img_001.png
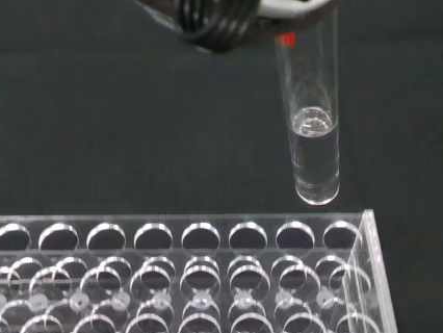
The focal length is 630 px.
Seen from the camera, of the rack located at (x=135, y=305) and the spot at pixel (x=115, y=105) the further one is the spot at pixel (x=115, y=105).
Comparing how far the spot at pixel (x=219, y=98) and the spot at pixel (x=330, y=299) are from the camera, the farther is the spot at pixel (x=219, y=98).
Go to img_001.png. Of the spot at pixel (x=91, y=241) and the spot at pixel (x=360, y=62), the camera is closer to the spot at pixel (x=91, y=241).
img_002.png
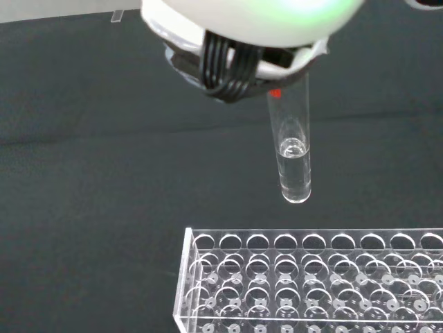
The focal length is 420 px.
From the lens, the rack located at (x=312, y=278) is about 41 centimeters away.
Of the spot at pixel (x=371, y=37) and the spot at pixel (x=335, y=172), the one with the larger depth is the spot at pixel (x=371, y=37).
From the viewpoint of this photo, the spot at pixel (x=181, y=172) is 52 centimeters away.
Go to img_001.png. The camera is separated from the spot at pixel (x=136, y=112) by 47 centimeters.
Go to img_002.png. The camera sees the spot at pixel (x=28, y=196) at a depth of 52 centimeters.
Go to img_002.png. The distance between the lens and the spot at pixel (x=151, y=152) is 55 centimeters.
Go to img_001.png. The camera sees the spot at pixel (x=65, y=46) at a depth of 51 centimeters.
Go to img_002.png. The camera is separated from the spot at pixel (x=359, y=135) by 53 centimeters.
